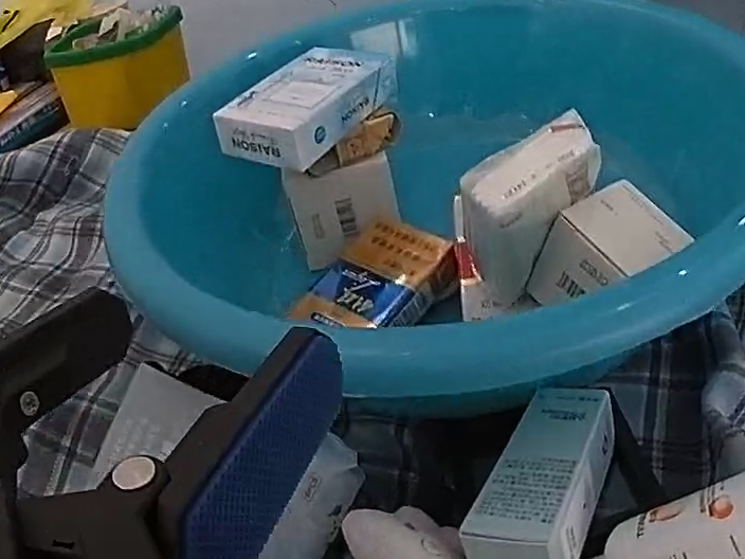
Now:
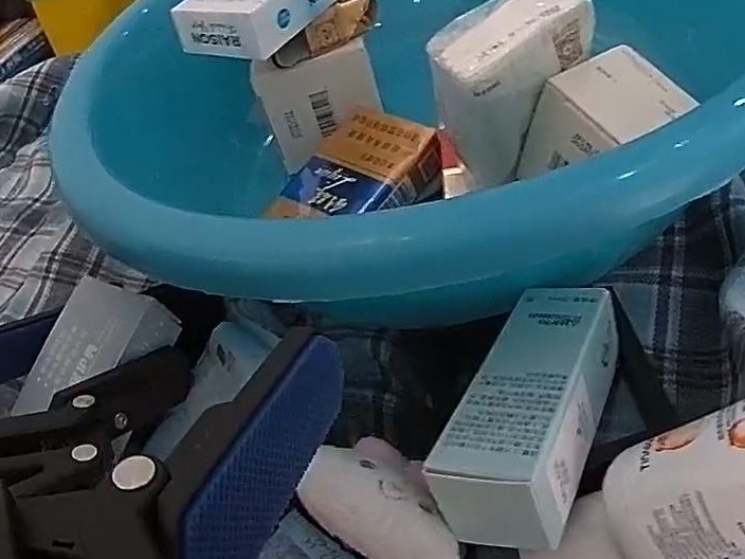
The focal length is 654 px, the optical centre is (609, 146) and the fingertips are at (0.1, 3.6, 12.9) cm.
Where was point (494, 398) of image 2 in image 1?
[516, 478]
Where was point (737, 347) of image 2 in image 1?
[715, 439]
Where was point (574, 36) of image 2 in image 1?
[583, 175]
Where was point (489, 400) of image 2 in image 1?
[511, 479]
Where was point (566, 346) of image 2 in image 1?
[574, 437]
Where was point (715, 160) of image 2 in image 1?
[705, 291]
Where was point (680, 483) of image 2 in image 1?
[670, 547]
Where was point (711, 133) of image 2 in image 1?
[702, 268]
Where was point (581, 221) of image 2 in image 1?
[588, 344]
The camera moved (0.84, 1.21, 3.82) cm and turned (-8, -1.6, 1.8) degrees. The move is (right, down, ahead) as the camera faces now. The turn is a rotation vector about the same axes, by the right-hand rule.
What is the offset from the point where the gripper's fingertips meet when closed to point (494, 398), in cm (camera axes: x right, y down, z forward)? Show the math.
Match in image 1: (516, 478)
Lens distortion: significant, but it mostly cancels in the depth
Corrected for the turn = (516, 478) rotated by (8, 1.6, -1.8) degrees = (548, 372)
Disparity in x = 548 - 494 = 54 px
Pixels from centre = 548 - 609 = -61 px
Depth = (focal length · move right - pixels from centre · move ahead) / disparity = (654 · 0.84 - (-61) · 3.82) / 54 = (549.36 - (-233.02)) / 54 = 782.38 / 54 = 14.5 cm
Right of the camera ≈ -2.7 cm
Down from the camera ≈ 6.0 cm
Offset = (right, down, depth) - fingertips = (-2.7, 6.0, 14.5) - (0.1, 3.6, 12.9) = (-2.8, 2.4, 1.6) cm
Would closing now pinch that exact spot? no
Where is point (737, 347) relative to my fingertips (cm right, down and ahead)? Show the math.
Match in image 1: (715, 439)
Lens distortion: too large to triangulate
Depth by eye ≈ 19.6 cm
Right of the camera ≈ 4.0 cm
Down from the camera ≈ 6.3 cm
Offset = (right, down, depth) - fingertips = (4.0, 6.3, 19.6) - (0.1, 3.6, 12.9) = (3.9, 2.7, 6.7) cm
Would closing now pinch that exact spot? no
